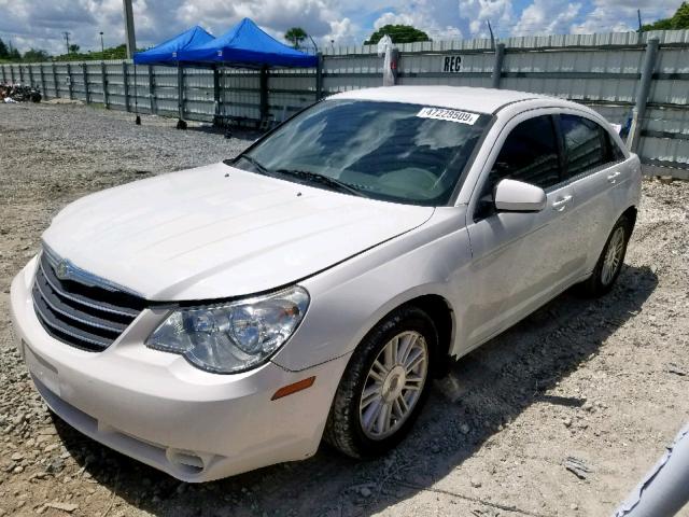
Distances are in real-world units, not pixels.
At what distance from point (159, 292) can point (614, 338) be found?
3309mm

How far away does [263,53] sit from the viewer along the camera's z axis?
15031 millimetres

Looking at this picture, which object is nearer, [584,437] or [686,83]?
[584,437]

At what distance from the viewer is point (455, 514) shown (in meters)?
2.35

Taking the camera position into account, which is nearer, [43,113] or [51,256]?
[51,256]

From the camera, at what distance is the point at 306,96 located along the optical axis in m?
16.2

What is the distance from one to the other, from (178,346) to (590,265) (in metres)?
3.32

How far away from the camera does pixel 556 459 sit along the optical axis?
108 inches

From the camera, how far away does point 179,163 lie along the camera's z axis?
994cm

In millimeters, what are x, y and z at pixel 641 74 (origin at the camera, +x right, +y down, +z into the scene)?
(4860, -3008, 9305)

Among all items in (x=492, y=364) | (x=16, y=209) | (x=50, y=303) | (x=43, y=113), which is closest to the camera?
(x=50, y=303)

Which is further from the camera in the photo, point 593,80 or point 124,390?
point 593,80

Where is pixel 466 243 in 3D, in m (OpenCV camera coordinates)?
(0.59, -0.07, 2.75)

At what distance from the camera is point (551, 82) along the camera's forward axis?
34.7 feet

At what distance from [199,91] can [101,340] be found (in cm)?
1947

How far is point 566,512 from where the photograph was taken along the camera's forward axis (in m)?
2.41

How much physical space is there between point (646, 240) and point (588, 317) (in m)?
2.46

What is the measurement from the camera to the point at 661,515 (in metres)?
1.43

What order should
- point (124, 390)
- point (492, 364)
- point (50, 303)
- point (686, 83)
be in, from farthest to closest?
point (686, 83)
point (492, 364)
point (50, 303)
point (124, 390)

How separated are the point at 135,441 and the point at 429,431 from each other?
1.44 m

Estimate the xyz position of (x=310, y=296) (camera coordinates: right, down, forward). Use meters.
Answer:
(-0.12, 0.14, 2.08)

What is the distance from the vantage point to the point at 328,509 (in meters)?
2.33

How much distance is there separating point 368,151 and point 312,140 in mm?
474
